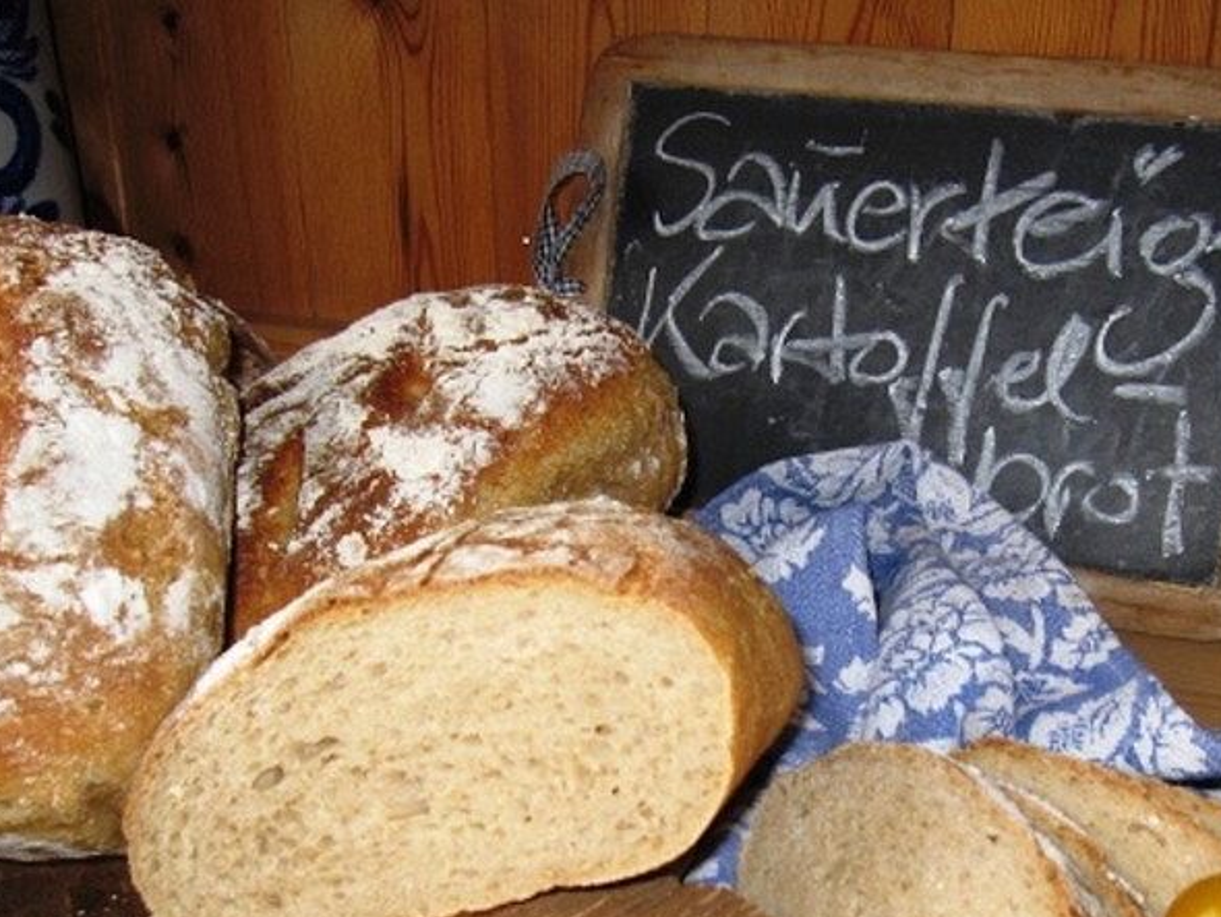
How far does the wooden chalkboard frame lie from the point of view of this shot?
60.2 cm.
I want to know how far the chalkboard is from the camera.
61.4 cm.
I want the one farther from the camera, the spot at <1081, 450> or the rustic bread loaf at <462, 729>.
The spot at <1081, 450>.
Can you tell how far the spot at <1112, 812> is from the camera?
46.2 cm.
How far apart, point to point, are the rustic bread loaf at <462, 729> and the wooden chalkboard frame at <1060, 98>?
28.2 cm.
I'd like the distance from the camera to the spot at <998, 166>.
61.1 cm.
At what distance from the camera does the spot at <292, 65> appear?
69.6 cm.
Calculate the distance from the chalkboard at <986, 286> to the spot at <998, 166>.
3.4 cm.
